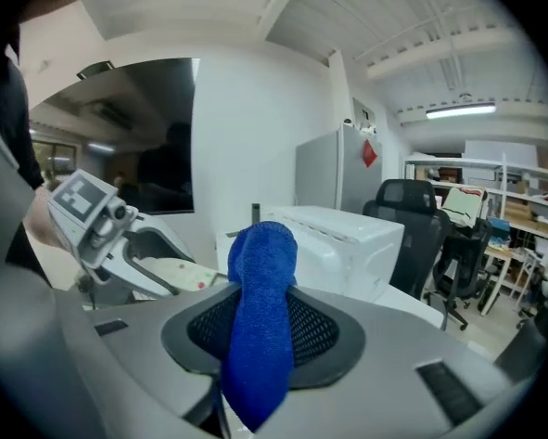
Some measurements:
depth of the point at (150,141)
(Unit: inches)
15.1 inches
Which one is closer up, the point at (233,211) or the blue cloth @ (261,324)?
The blue cloth @ (261,324)
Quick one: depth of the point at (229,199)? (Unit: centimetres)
105.3 centimetres
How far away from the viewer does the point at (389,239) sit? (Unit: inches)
12.4 inches
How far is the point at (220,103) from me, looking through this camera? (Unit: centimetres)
85.5 centimetres
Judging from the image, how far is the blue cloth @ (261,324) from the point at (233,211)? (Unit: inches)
41.3 inches
